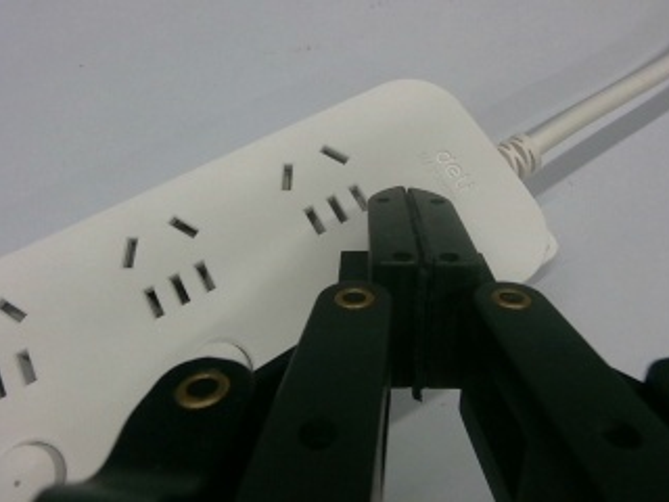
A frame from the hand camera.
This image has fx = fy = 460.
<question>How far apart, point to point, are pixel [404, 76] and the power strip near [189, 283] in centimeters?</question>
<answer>Approximately 12 centimeters.</answer>
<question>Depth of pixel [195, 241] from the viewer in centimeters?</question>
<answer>Approximately 12 centimeters.</answer>
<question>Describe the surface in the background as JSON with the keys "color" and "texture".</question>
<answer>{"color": "light grey", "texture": "smooth"}</answer>
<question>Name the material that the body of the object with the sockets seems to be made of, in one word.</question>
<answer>Plastic</answer>
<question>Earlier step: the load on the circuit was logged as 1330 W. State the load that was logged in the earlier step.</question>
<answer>1330 W</answer>
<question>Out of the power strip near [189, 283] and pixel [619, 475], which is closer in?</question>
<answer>Pixel [619, 475].</answer>
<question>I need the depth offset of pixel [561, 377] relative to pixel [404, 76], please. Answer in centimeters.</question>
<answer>Approximately -12 centimeters.</answer>
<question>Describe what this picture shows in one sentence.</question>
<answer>A black gripper with its jaws closed is held over a white power strip lying on a plain pale surface.</answer>
